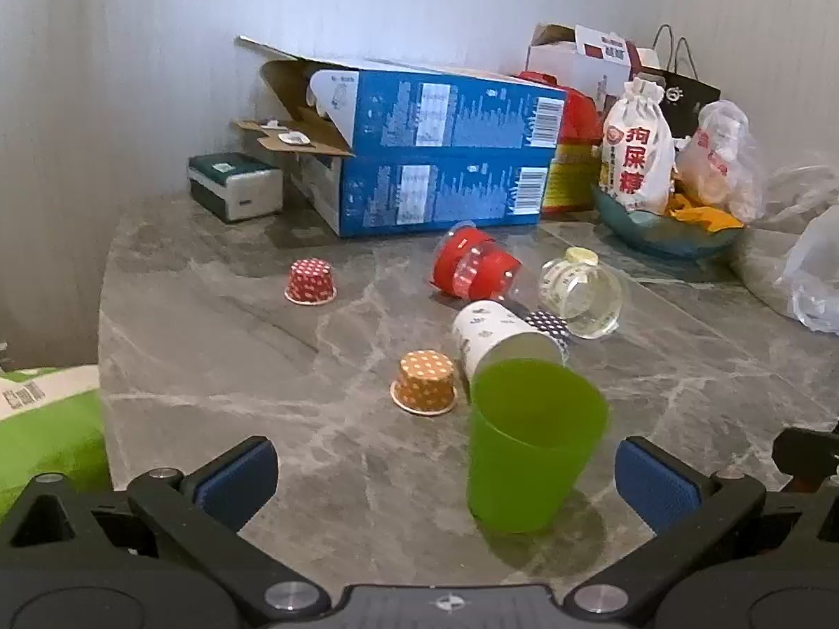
If the white pouch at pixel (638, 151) is to end up where the red cup at pixel (310, 275) is now, must it go right or left in the camera view?
Answer: left
Looking through the back of a transparency of this image, is the red cup at pixel (310, 275) on the right or left of the white pouch?
Answer: right
If a lidar swept both from the same distance, which of the red cup at pixel (310, 275) or the white pouch would it hit with more beams?
Answer: the white pouch
With y pointing up, when moving the mouse from the green plastic cup at pixel (536, 417) to the white pouch, is the vertical offset negative or positive?
Answer: positive
